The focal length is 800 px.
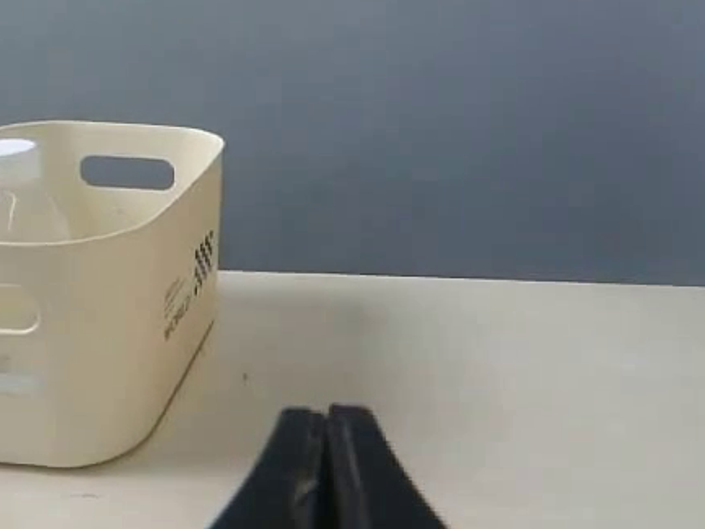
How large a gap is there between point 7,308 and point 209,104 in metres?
0.412

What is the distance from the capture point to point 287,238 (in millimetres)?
893

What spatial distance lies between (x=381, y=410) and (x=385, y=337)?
0.310 ft

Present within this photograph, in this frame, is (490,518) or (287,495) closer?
(287,495)

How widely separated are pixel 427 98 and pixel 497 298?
0.270 meters

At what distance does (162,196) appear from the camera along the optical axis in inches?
24.51

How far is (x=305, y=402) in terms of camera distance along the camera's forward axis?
51.5cm

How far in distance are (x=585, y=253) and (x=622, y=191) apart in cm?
8.0

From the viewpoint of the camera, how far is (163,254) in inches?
17.30

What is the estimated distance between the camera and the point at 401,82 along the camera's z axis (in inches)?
32.43

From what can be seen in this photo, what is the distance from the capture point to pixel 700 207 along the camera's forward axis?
89.0 cm

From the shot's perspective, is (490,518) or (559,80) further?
(559,80)

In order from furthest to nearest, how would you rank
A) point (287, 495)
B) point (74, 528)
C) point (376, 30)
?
point (376, 30)
point (74, 528)
point (287, 495)

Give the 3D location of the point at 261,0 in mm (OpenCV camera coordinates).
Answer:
(-90, -260, 787)

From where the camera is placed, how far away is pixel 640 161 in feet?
2.840

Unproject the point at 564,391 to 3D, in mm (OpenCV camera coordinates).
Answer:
(138, 83, 531)

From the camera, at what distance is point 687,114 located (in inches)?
33.32

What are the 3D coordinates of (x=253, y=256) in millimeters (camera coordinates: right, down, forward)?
(-112, -9, 902)

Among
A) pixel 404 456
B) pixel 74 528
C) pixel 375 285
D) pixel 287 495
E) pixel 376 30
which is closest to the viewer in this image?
pixel 287 495

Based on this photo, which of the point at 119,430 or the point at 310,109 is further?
the point at 310,109

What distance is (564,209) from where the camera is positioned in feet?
2.905

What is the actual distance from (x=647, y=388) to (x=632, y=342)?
0.062 m

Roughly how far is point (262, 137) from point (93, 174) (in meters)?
0.177
